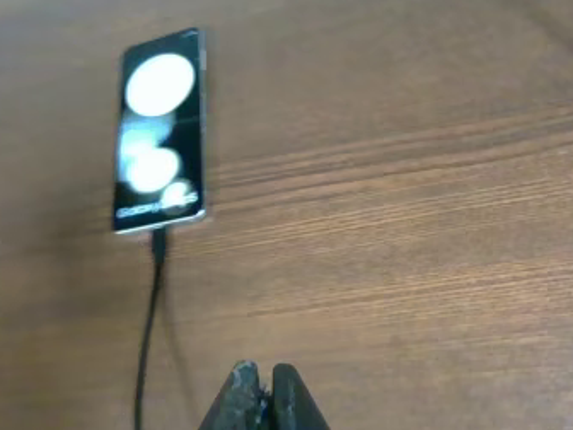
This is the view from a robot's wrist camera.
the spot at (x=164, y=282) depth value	0.361 meters
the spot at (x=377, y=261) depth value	0.325 meters
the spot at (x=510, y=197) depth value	0.317 meters
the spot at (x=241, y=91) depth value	0.405 meters
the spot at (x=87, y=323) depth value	0.366 meters
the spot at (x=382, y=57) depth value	0.379 meters
